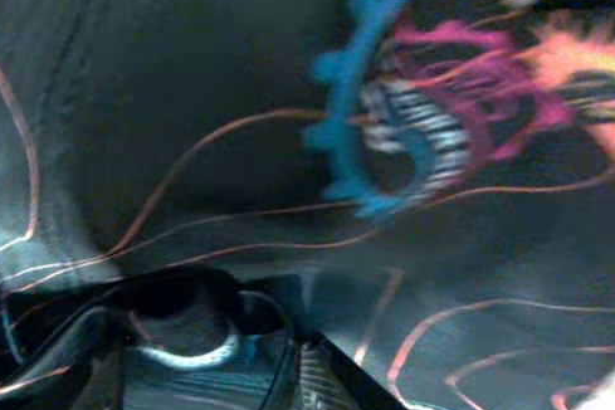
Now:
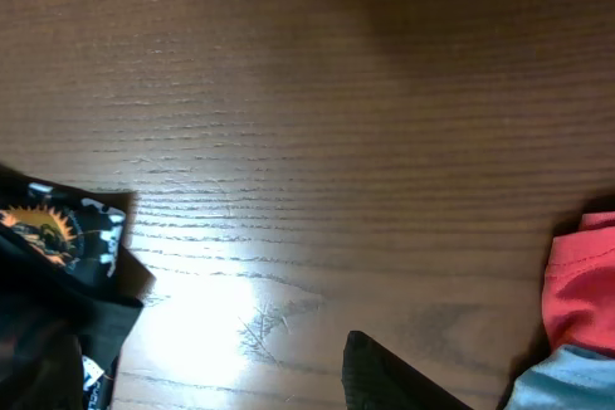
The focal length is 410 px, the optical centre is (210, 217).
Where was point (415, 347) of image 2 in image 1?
out of view
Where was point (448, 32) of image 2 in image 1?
out of view
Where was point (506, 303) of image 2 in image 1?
out of view
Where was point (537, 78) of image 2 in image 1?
out of view
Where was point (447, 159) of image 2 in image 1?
out of view
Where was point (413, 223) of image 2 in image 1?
out of view
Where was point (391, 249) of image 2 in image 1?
out of view
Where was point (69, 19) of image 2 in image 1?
out of view
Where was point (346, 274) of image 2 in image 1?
out of view
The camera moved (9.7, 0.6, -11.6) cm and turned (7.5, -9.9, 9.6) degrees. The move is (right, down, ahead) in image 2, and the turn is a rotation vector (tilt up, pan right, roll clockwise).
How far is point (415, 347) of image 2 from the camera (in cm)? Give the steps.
Same point in image 1: out of view, so can't triangulate
Depth ≈ 22.1 cm
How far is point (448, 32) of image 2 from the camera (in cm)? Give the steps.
Same point in image 1: out of view, so can't triangulate
Depth ≈ 16.8 cm
